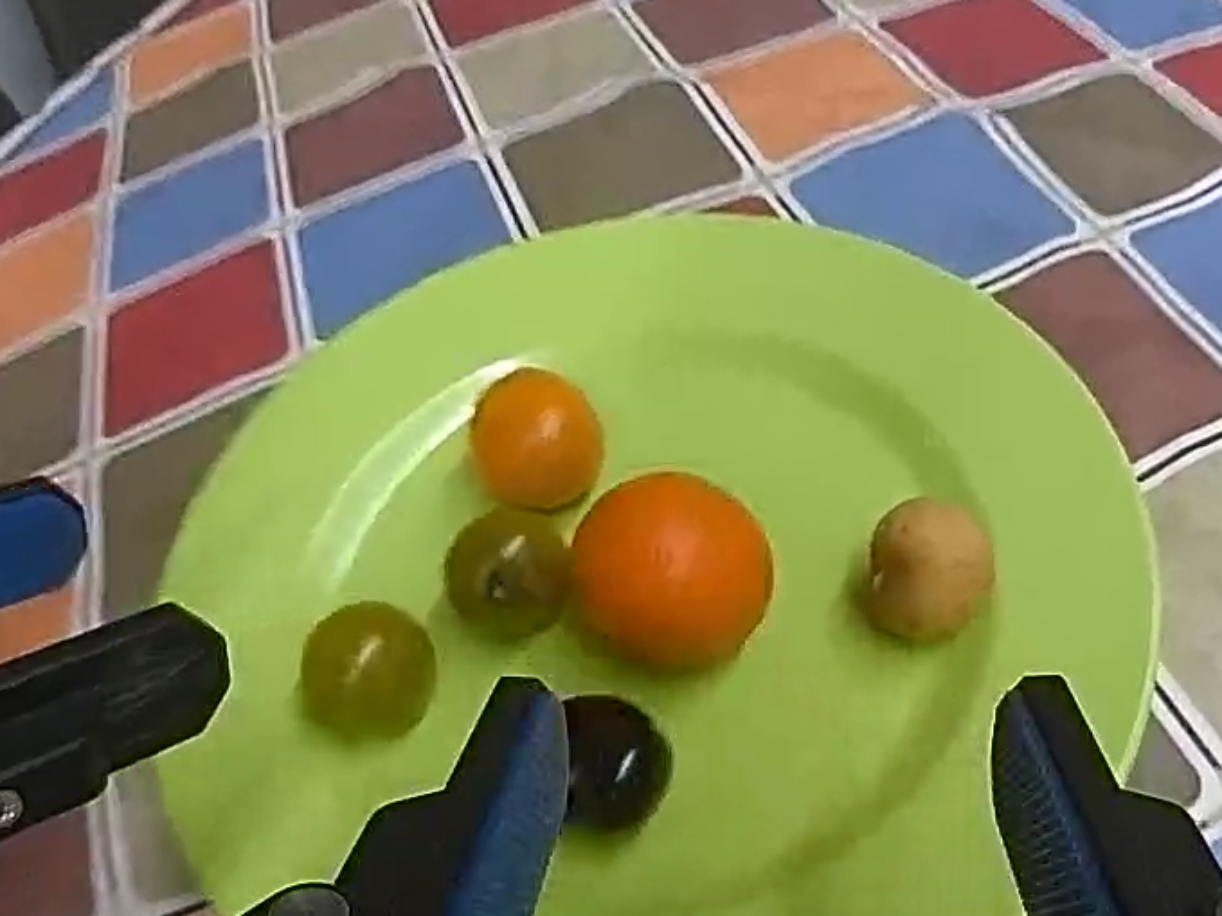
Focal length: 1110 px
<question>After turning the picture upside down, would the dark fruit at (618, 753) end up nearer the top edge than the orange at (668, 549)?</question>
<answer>yes</answer>
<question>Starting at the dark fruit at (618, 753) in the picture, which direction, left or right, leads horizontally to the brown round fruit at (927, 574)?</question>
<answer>right</answer>
